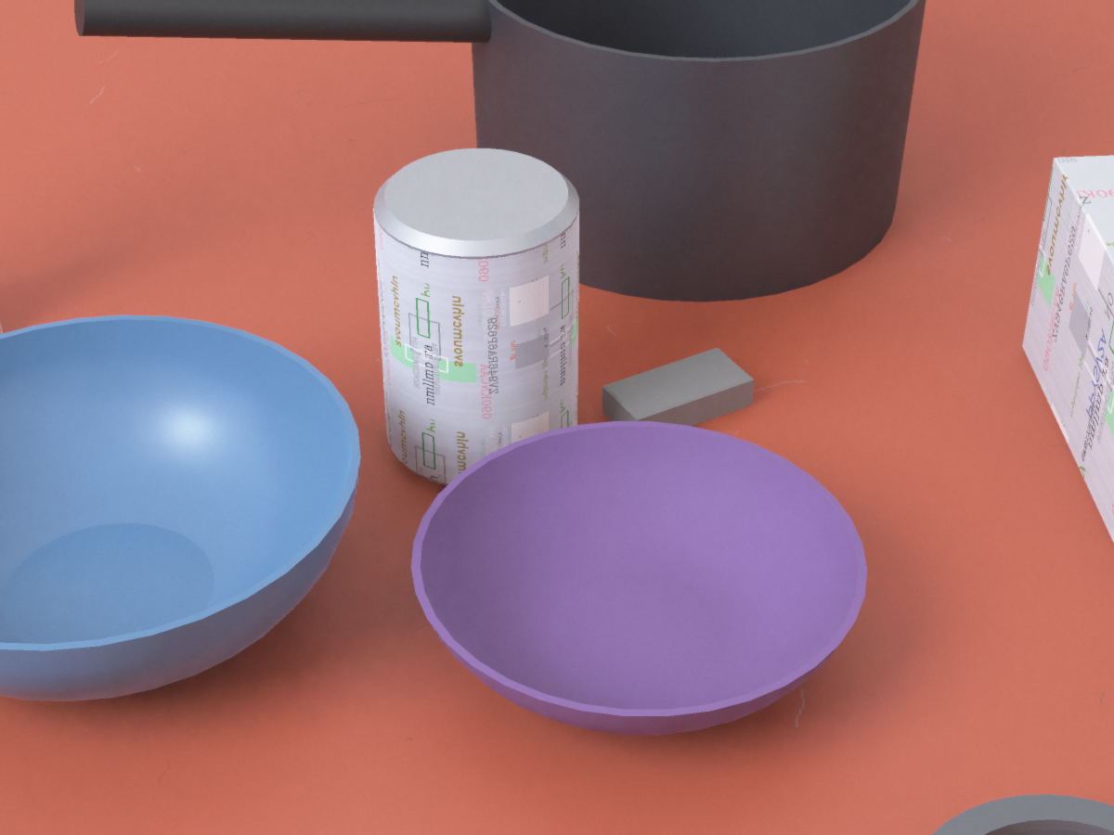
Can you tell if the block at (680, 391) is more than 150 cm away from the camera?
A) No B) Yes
A) No
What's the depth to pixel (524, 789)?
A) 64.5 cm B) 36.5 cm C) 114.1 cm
A) 64.5 cm
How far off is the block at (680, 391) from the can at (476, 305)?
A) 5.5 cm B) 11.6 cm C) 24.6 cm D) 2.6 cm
B) 11.6 cm
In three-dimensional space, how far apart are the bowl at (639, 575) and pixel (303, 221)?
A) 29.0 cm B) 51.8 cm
A) 29.0 cm
